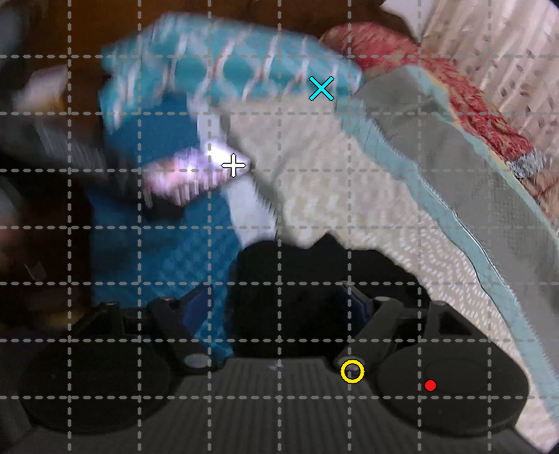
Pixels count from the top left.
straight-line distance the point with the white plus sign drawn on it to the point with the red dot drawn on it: 16.0 inches.
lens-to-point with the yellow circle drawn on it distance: 2.0 inches.
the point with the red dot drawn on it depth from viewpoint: 1.6 inches.
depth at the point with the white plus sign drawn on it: 16.2 inches.
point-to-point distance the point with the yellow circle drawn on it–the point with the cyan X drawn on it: 27.7 inches.
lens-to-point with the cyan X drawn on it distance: 24.8 inches.
